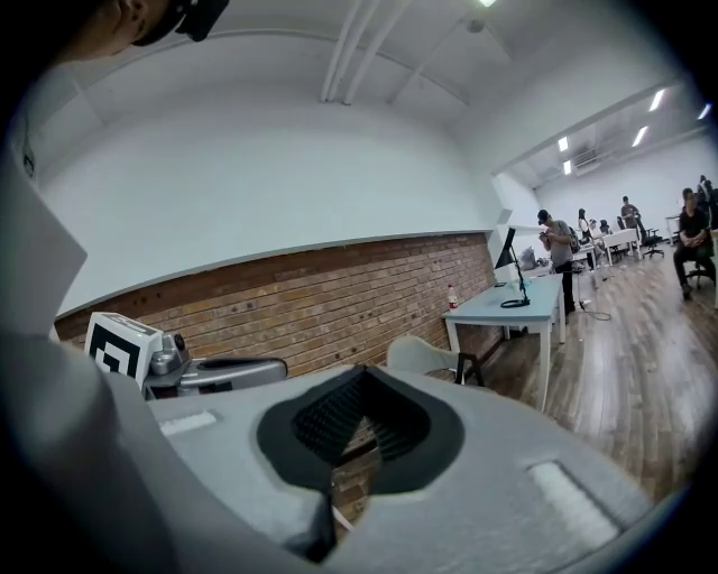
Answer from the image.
(1) Tell me the distance from the camera to the chair near column 427, row 354.
Solution: Roughly 962mm.
(2) Of the two, the surface at column 443, row 267 and the surface at column 304, row 157, which is closest to the camera?
Solution: The surface at column 304, row 157, by the look of it.
(3) Estimate the camera's range to the surface at column 304, row 233.
Solution: Around 833mm.
(4) From where the camera stands, is the surface at column 325, row 224 or the surface at column 423, row 219 closer?
Solution: The surface at column 325, row 224 is nearer.
(5) In this picture, how far from the camera is the surface at column 386, row 213?
Solution: The camera is 1069mm from the surface at column 386, row 213.
(6) Compute the depth of the surface at column 301, row 248 in camera coordinates.
Solution: It's about 841mm away.
(7) What's the length of the vector from the surface at column 443, row 267 to the chair near column 427, row 354?
Solution: Straight line: 813mm.
